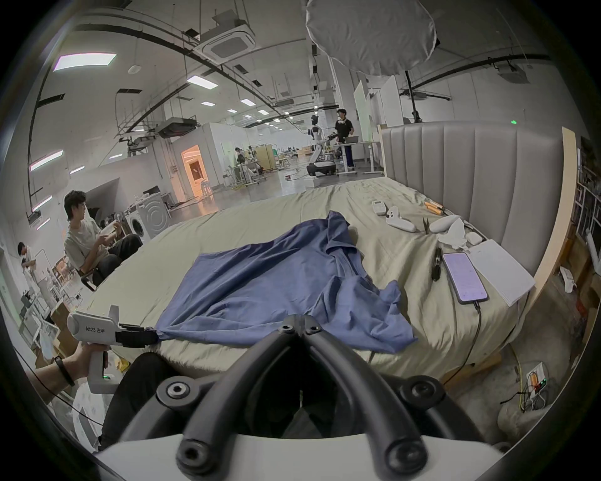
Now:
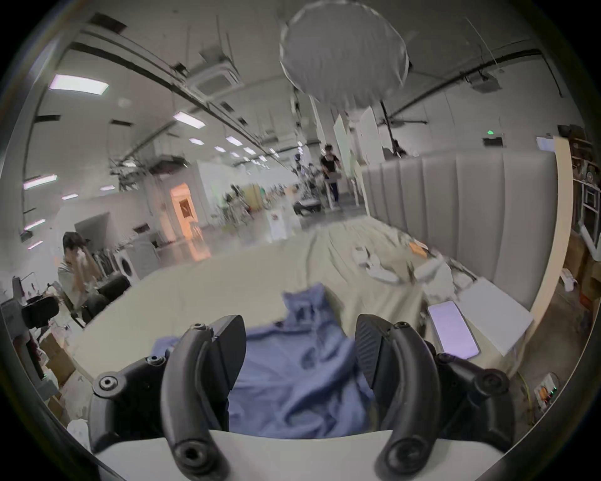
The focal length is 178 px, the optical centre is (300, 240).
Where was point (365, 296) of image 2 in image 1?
[384, 239]
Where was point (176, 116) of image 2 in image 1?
[187, 79]
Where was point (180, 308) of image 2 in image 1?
[199, 252]
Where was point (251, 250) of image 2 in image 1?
[269, 201]
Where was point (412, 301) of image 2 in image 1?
[428, 247]
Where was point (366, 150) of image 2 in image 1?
[385, 117]
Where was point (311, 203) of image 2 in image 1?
[326, 164]
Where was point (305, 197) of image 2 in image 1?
[319, 159]
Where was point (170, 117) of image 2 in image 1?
[181, 81]
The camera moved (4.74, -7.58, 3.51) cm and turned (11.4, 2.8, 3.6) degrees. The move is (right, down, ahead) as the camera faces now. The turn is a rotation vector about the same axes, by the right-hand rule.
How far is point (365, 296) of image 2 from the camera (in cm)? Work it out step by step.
Match in image 1: (384, 239)
Lens distortion: too large to triangulate
Depth by eye: about 46.3 cm
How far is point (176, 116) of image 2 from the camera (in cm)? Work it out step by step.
Match in image 1: (187, 79)
Lens distortion: too large to triangulate
Depth by eye: about 290.9 cm
